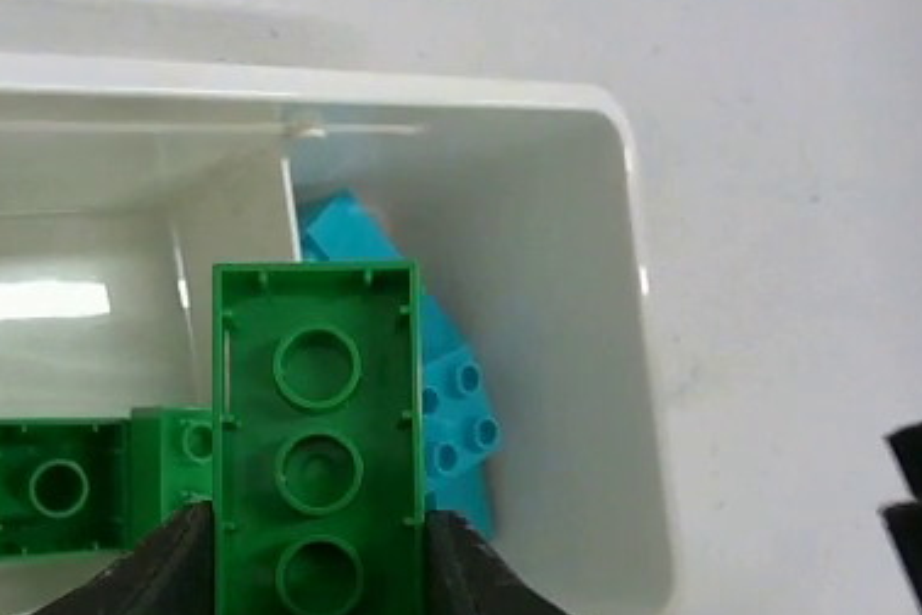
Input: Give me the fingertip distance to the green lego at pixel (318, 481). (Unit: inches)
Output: approximately 0.4 in
